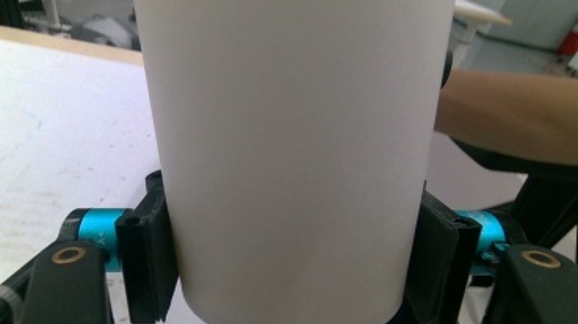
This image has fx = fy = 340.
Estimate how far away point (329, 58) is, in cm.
5.5
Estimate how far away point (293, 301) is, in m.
0.072
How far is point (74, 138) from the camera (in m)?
0.345
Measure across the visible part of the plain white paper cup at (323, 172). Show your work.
Real size ≈ 5.6 cm
Edges: (163, 172), (423, 172)
Size in the image = 423 - 163 = 260 px
